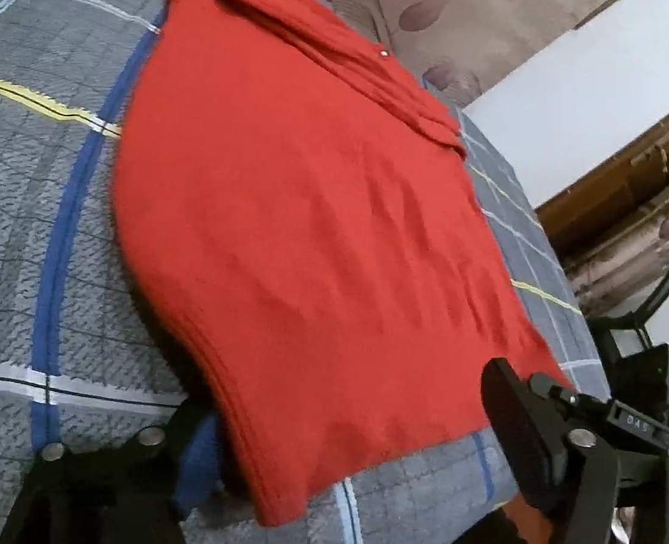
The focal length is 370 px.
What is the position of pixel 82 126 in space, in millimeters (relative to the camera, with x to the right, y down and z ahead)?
(-109, -60, 123)

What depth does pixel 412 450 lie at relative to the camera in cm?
15.6

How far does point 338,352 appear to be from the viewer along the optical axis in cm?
15.7

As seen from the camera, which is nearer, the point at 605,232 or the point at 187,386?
the point at 187,386

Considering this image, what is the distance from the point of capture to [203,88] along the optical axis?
18.0 centimetres

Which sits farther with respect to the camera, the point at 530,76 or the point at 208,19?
the point at 530,76

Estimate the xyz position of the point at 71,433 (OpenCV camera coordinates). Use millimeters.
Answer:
(-75, 46, 78)

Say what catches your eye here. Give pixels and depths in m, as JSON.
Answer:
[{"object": "red knit sweater", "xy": [298, 224], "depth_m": 0.181}]

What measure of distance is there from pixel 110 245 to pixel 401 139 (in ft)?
0.99

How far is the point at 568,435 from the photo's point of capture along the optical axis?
0.239 feet

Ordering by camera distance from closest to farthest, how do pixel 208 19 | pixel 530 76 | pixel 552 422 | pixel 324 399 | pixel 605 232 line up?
pixel 552 422
pixel 324 399
pixel 208 19
pixel 530 76
pixel 605 232

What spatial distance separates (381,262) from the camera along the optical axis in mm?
213

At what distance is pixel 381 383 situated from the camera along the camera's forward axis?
164 mm

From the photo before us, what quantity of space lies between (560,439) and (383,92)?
381mm

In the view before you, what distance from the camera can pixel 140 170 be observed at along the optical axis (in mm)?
132

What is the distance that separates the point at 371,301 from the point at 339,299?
0.075 ft

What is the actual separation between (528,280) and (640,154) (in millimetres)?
855

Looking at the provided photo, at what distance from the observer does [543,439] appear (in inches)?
2.90
